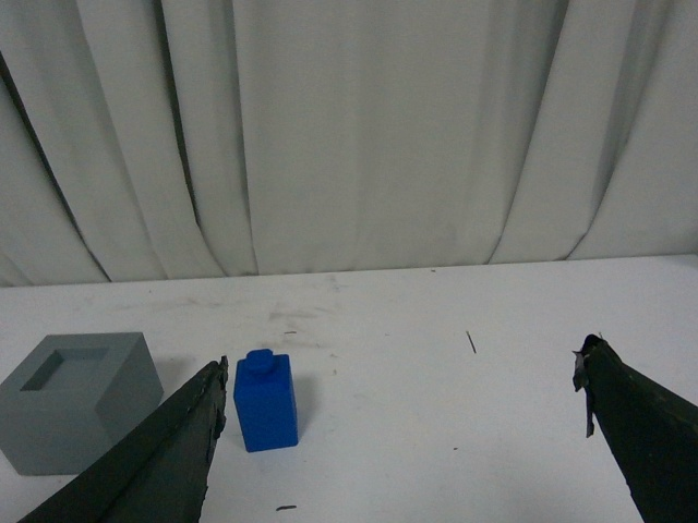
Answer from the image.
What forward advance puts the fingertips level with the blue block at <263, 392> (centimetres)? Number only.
17.0
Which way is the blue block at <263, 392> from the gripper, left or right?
left
